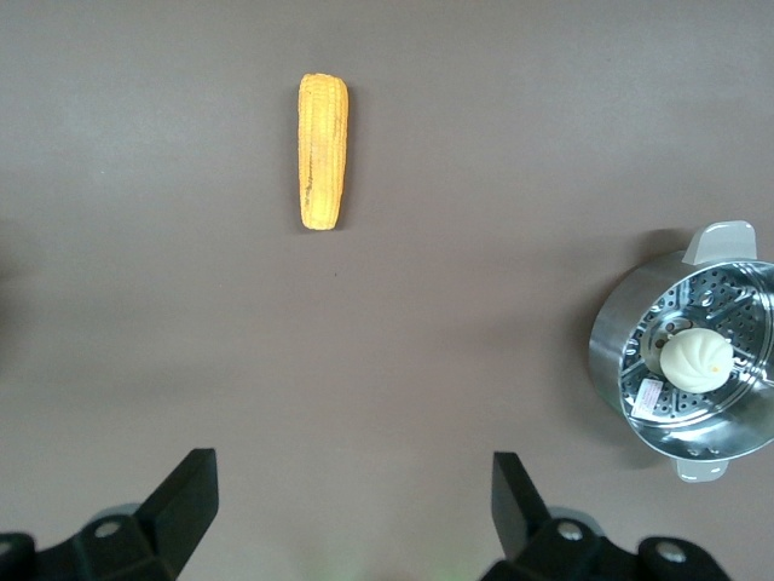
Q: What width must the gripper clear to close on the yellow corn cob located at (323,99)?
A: about 4.6 cm
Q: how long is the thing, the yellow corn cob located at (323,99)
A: about 15.1 cm
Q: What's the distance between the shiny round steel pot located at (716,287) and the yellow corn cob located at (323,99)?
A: about 50.4 cm
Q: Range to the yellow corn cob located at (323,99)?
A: about 45.2 cm
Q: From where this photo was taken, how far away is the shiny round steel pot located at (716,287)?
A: about 56.0 cm
